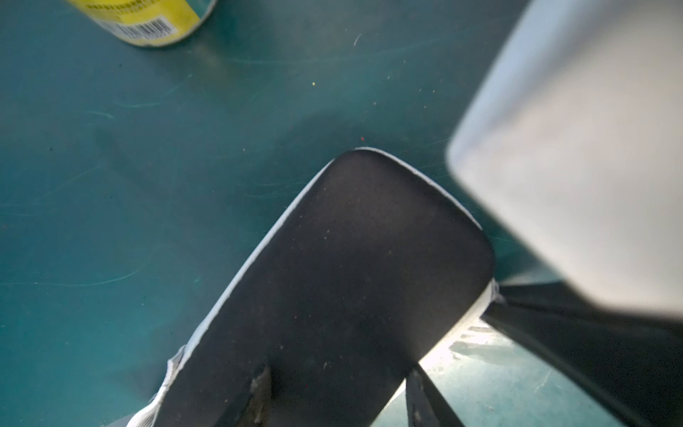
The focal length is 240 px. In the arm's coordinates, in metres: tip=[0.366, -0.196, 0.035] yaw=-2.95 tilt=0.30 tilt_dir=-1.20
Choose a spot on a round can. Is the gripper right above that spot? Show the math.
Round can: pixel (148, 18)
Spot straight below the gripper: (337, 362)
Error right in the image ≈ -0.072 m
Error up in the image ≈ 0.124 m
Image right, in the arm's axes = (cos(yaw), sin(yaw)) = (cos(-2.95), sin(-2.95)) = (-0.982, -0.190)
Image up, in the arm's axes = (-sin(yaw), cos(yaw)) = (0.190, -0.982)
Move = error right · image right + error up · image up = -0.072 · (-0.982, -0.190) + 0.124 · (0.190, -0.982) = (0.094, -0.108) m
New position = tip + move = (0.366, -0.196) + (0.094, -0.108) = (0.460, -0.304) m
Length of the move = √(0.094² + (-0.108)²) = 0.143 m
Lined up (within 0.02 m)? 0.143 ≥ 0.02, so no
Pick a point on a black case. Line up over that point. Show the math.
Black case: pixel (351, 241)
Spot straight below the gripper: (337, 362)
Error right in the image ≈ 0.005 m
Error up in the image ≈ 0.045 m
Image right, in the arm's axes = (cos(yaw), sin(yaw)) = (cos(-2.95), sin(-2.95)) = (-0.982, -0.190)
Image up, in the arm's axes = (-sin(yaw), cos(yaw)) = (0.190, -0.982)
Move = error right · image right + error up · image up = 0.005 · (-0.982, -0.190) + 0.045 · (0.190, -0.982) = (0.004, -0.045) m
New position = tip + move = (0.366, -0.196) + (0.004, -0.045) = (0.370, -0.241) m
Length of the move = √(0.004² + (-0.045)²) = 0.045 m
Lined up before moving (within 0.02 m)? 0.045 ≥ 0.02, so no
